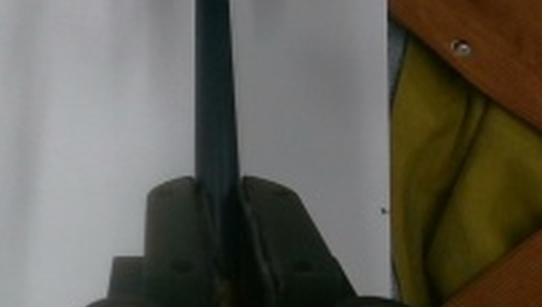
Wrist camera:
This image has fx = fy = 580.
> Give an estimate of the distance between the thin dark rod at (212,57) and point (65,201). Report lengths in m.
0.094 m
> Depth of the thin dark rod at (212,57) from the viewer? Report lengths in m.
0.097 m
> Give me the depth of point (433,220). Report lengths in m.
0.285 m
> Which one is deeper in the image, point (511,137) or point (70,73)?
Point (511,137)
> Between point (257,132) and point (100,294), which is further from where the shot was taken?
Point (257,132)
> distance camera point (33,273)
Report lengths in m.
0.161 m
